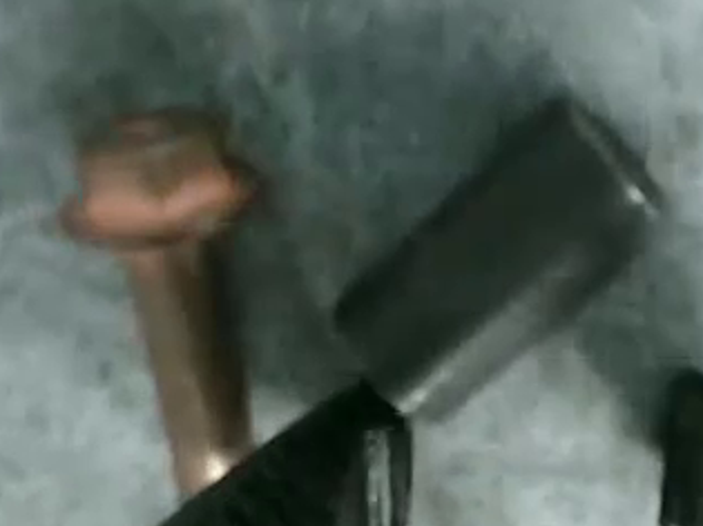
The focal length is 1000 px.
Please report the distance between the lens and pixel (657, 293). [inches] Round it. 4 in
Checking: how far is pixel (583, 114) from my camera right now? [inches] Round it. 4 in
depth of pixel (295, 237)
[inches] Round it. 4 in
Find the depth of pixel (32, 515). [inches] Round it. 5 in
Length of the straight line joining pixel (112, 524) and pixel (146, 186)? [inches] Round it. 2 in
Say how far pixel (583, 114) is from pixel (657, 293). [inches] Round it. 1 in
